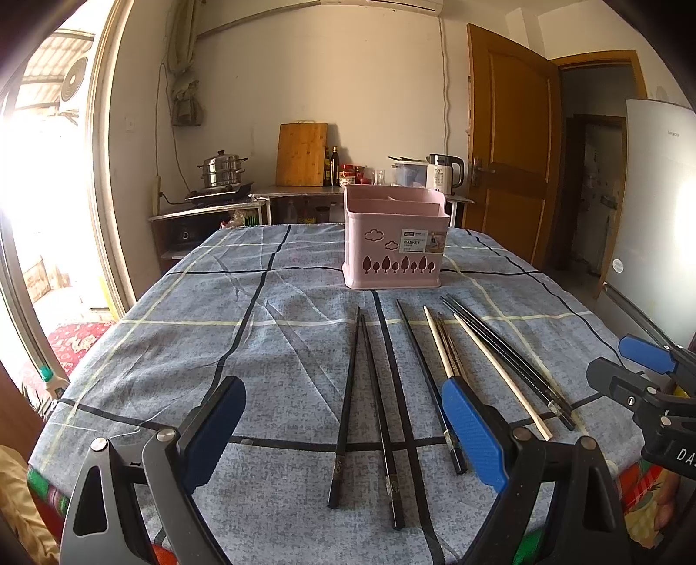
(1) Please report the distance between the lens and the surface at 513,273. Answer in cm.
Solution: 44.7 cm
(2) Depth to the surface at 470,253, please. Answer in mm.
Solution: 537 mm
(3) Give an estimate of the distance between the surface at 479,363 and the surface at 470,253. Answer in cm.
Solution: 36.8 cm
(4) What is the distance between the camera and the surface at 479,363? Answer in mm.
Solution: 244 mm
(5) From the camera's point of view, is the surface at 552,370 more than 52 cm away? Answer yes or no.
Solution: No
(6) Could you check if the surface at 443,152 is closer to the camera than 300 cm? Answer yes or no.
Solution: Yes
